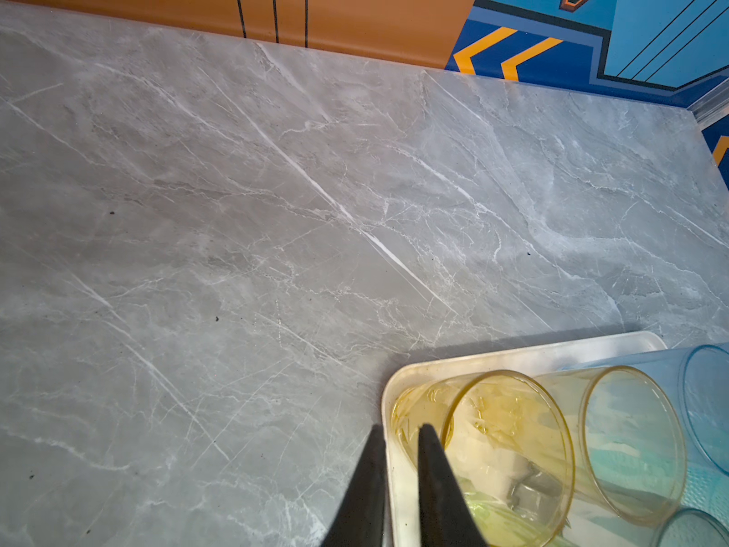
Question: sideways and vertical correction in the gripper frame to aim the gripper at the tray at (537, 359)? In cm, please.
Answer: It's 15.4 cm right and 15.3 cm down in the gripper's frame.

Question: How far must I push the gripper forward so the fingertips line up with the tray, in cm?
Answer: Looks like 20.2 cm.

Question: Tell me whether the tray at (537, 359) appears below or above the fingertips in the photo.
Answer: In the photo, the tray at (537, 359) is above the fingertips.

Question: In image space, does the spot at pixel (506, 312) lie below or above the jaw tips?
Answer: In the picture, the spot at pixel (506, 312) is above the jaw tips.

